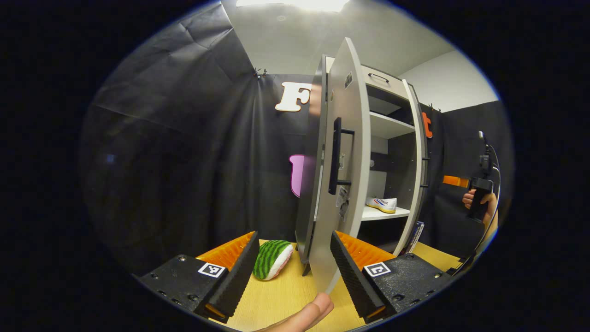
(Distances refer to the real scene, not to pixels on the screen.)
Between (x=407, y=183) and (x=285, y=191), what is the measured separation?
2.244 feet

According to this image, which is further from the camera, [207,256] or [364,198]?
[364,198]

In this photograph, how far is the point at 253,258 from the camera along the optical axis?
0.344ft

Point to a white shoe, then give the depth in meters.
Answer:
(381,204), 0.532 meters

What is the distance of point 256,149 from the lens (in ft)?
2.850

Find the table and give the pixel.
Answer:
[281,295]

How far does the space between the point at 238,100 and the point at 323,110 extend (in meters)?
0.556

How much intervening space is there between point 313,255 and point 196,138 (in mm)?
618

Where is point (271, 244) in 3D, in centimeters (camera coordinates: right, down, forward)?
(-9.6, 36.1, 52.5)

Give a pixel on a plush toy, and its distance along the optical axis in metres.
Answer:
(273, 259), 0.423 metres

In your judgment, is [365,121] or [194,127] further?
[194,127]

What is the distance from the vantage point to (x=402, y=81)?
498mm

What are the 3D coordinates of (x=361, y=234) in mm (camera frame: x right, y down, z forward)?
(357, 409, 656)

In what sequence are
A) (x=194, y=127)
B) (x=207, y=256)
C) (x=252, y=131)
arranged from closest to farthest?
1. (x=207, y=256)
2. (x=194, y=127)
3. (x=252, y=131)

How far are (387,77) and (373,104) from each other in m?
0.206

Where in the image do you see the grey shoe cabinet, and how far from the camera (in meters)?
[391, 124], 0.516 meters

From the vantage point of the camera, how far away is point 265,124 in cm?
88.4

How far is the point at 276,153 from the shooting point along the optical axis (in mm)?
877

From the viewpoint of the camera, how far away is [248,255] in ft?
0.315

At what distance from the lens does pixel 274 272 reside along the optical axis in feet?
1.290

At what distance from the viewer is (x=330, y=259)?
254mm
